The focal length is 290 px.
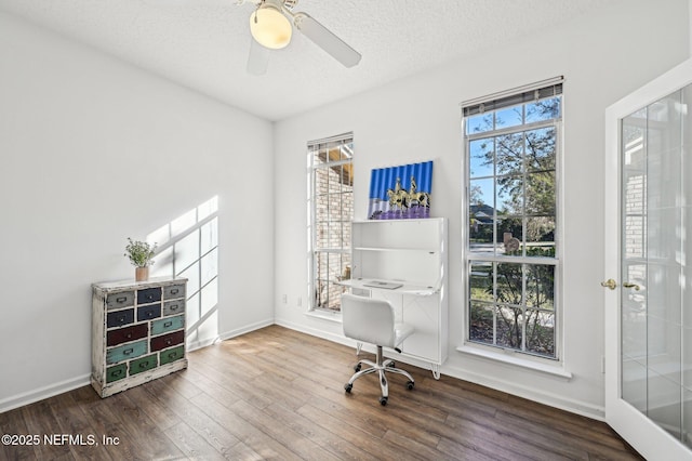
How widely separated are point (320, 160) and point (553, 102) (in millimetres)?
2569

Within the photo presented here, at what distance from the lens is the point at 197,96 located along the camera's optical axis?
3389 millimetres

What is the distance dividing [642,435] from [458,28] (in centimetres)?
301

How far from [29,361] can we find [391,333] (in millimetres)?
2852

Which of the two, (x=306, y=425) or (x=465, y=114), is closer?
(x=306, y=425)

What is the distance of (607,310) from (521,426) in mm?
1006

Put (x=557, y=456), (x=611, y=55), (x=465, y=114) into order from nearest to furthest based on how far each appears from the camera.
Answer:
(x=557, y=456) < (x=611, y=55) < (x=465, y=114)

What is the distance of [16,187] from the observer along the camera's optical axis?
2.23 metres

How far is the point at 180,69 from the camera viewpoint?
115 inches

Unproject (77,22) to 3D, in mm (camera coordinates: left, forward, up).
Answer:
(2114, 2277, 1638)

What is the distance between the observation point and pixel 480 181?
8.86ft

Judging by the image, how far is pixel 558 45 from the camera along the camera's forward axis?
2270 mm

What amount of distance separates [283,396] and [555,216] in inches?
105

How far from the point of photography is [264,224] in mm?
4168

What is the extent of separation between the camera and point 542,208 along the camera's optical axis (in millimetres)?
2402

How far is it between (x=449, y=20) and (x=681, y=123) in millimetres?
1603

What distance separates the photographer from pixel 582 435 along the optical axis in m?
1.92

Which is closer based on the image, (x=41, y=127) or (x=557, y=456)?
(x=557, y=456)

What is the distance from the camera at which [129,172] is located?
2832 millimetres

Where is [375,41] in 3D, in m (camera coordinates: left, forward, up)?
(-0.25, 2.47, 1.61)

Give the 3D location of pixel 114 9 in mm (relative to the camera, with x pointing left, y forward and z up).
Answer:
(1709, 2133, 1629)

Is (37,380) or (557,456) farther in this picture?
(37,380)

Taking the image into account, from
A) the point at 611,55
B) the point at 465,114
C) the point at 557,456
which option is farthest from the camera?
the point at 465,114
